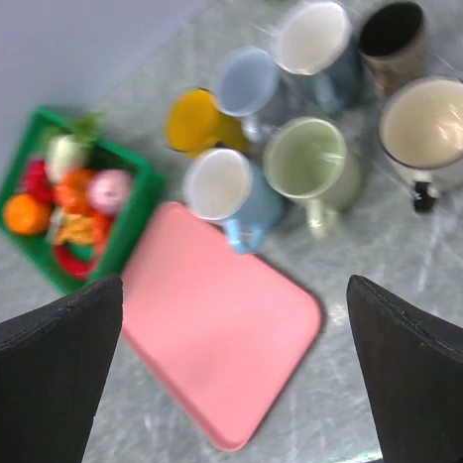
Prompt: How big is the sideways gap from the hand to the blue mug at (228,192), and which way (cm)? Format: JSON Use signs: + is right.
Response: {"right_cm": -1.9}

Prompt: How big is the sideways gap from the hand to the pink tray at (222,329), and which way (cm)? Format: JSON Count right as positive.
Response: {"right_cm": -3.0}

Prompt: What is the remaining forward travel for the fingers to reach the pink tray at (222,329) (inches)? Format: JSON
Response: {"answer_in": 6.1}

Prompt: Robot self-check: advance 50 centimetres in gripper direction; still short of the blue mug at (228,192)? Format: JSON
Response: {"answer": false}

